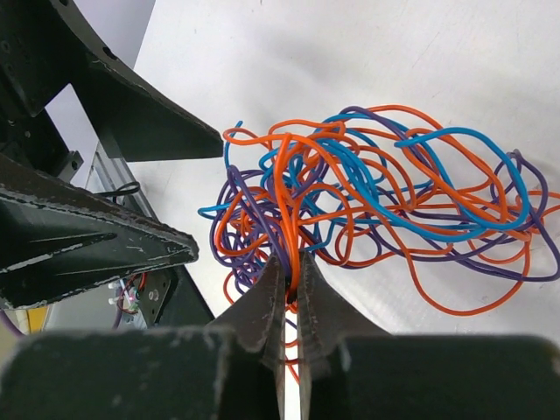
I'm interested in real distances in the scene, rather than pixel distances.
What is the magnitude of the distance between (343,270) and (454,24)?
0.537 ft

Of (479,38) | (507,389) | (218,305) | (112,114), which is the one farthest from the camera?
(218,305)

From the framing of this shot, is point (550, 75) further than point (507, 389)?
Yes

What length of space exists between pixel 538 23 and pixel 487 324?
0.151 m

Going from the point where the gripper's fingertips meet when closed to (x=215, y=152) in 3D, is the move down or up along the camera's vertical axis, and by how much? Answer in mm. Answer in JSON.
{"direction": "up", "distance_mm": 53}

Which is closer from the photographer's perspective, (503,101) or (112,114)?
(503,101)

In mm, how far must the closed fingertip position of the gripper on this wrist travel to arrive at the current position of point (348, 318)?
68

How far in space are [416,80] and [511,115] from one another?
0.062 metres

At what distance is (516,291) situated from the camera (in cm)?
17.5

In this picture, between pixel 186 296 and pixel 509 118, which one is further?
pixel 186 296

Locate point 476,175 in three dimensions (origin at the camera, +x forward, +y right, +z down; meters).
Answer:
(0.195, 0.103, -0.018)

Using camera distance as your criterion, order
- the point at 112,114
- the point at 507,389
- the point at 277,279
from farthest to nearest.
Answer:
the point at 112,114 > the point at 277,279 > the point at 507,389

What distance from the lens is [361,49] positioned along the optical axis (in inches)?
10.26

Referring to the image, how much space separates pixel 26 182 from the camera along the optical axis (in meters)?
0.139

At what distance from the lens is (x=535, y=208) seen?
0.172 metres

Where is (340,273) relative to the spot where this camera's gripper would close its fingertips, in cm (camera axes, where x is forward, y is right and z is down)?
(10.5, 3.8, 2.6)

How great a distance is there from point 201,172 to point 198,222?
54 mm

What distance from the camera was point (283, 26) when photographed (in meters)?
0.326

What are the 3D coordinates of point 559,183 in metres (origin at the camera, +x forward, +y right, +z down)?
(0.167, 0.128, -0.012)

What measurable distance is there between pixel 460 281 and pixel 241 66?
0.282 m

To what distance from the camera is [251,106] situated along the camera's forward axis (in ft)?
1.148

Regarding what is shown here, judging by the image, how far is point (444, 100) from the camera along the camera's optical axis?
0.696 feet

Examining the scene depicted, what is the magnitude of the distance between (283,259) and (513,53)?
6.46 inches

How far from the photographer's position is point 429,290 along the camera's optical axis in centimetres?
20.7

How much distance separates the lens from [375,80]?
250mm

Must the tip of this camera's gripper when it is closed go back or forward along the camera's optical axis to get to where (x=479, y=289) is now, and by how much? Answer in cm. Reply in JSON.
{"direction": "forward", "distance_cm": 3.8}

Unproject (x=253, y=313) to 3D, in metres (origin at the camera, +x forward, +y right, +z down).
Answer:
(0.085, -0.006, 0.023)
